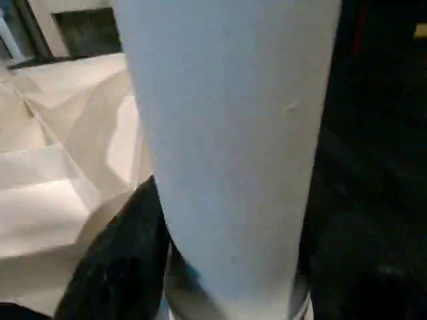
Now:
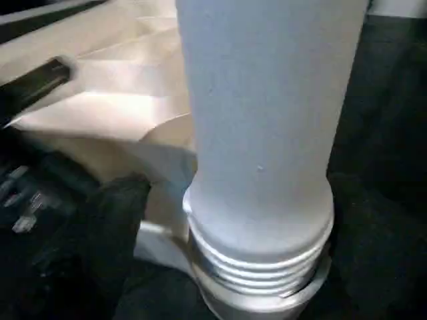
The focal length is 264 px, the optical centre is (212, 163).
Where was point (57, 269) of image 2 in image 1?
on the gripper
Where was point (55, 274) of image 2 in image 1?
on the gripper
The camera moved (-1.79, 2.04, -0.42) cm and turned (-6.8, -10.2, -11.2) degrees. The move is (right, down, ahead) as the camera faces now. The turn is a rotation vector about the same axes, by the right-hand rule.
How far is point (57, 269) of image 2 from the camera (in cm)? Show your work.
Same point in image 1: it moves with the camera, so can't triangulate
Depth ≈ 6.0 cm
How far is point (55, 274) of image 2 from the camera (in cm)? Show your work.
Same point in image 1: it moves with the camera, so can't triangulate
Depth ≈ 5.9 cm
